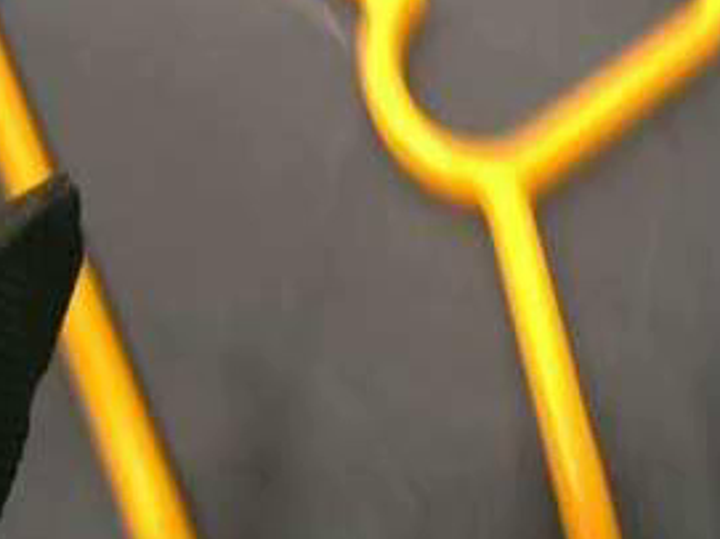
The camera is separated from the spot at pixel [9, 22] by 23.7 centimetres.
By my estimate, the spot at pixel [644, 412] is 22.4 centimetres from the camera.
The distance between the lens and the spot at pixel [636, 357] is 22.8 centimetres.
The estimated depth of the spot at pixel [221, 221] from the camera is 22.7 centimetres.
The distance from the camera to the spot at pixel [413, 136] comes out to 23.2 centimetres.
